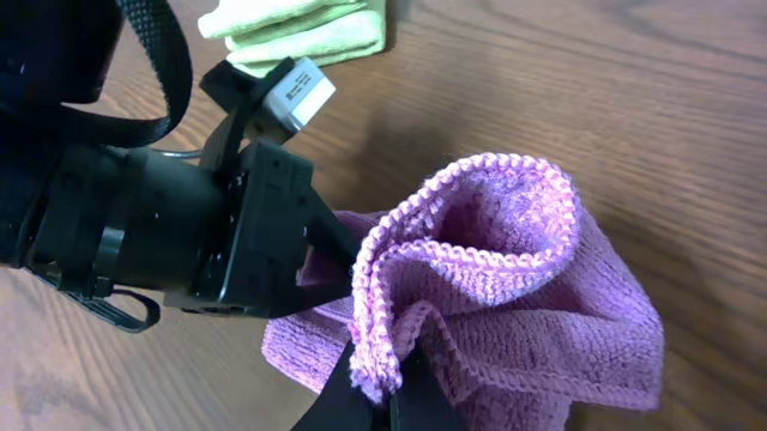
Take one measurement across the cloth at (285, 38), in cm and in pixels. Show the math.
Actual size ≈ 14.9 cm
Edge pixels: (225, 38), (385, 38)
Size in pixels = 385 - 225 = 160 px
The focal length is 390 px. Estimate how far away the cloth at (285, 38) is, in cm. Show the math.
Distance = focal length · actual size / size in pixels = 390 · 14.9 / 160 = 36.3 cm
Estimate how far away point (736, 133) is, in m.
0.207
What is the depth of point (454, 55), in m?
0.310
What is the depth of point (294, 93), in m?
0.196
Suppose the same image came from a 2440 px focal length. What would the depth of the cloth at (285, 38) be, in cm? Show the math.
Distance = focal length · actual size / size in pixels = 2440 · 14.9 / 160 = 227.2 cm
